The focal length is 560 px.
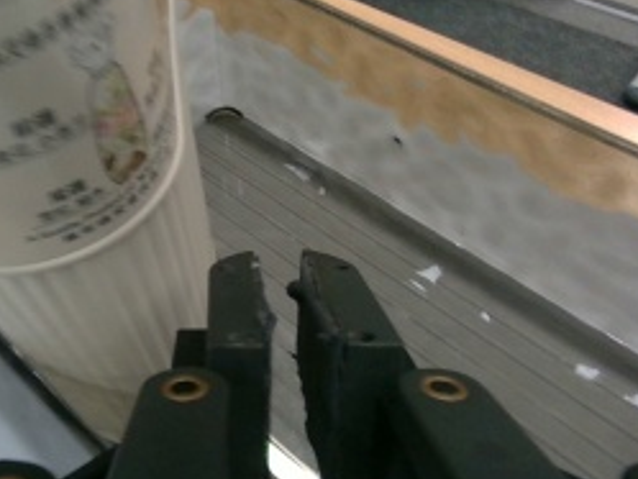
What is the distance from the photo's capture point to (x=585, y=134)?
6.72 inches

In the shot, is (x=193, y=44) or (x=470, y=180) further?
(x=193, y=44)

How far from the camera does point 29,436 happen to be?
179 mm

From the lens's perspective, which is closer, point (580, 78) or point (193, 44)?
point (193, 44)

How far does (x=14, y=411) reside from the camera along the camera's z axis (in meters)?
0.184

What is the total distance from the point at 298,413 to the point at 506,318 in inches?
3.35

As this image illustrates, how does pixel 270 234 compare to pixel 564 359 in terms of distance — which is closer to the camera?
pixel 564 359

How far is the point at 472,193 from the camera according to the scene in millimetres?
213

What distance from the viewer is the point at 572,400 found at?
7.92 inches

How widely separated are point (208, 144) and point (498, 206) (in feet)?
0.426

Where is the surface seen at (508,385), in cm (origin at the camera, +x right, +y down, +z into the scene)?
(6.4, 5.1, 20.3)

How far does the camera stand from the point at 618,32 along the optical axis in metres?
1.380

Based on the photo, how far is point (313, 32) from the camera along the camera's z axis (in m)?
0.211

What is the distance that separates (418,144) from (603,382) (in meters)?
0.104

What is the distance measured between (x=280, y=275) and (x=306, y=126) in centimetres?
7.0

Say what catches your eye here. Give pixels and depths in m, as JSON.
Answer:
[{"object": "tray floor", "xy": [459, 306], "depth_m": 0.219}]

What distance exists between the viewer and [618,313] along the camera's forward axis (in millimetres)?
208

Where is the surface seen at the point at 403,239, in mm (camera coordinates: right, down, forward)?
(33, 0, 235)
